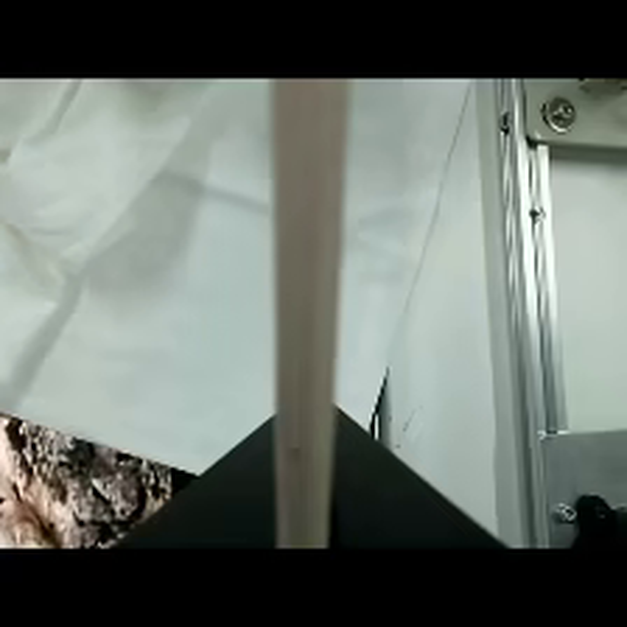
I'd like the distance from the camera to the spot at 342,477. 8.4 cm.
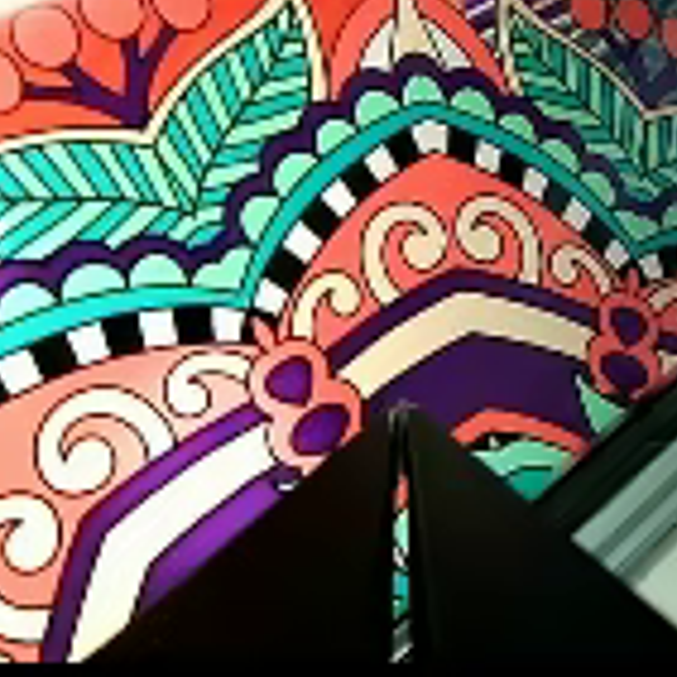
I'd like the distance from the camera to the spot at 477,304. 50.9 cm.
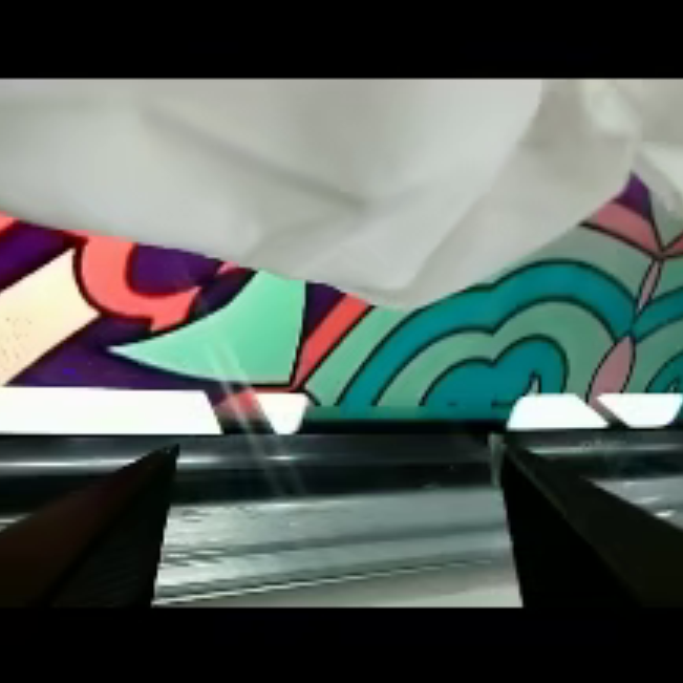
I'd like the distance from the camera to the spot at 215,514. 22.7 cm.
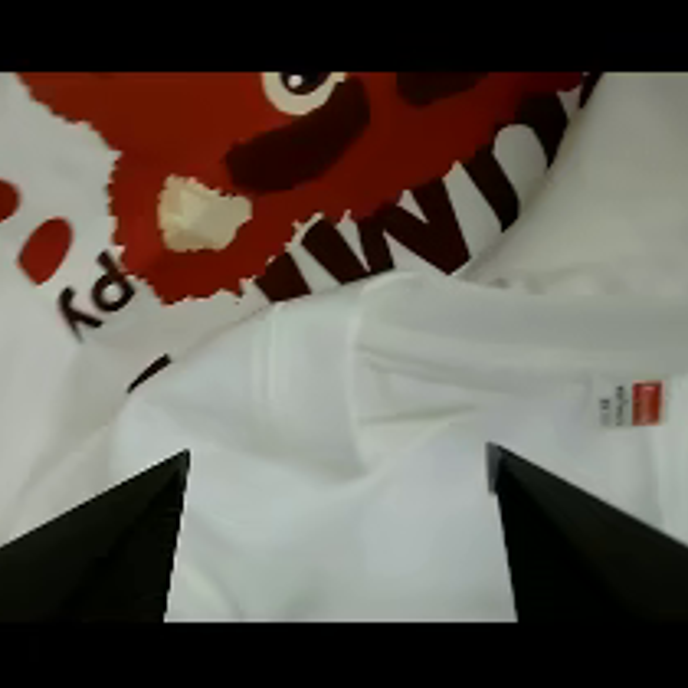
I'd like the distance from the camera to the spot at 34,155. 21.1 cm.
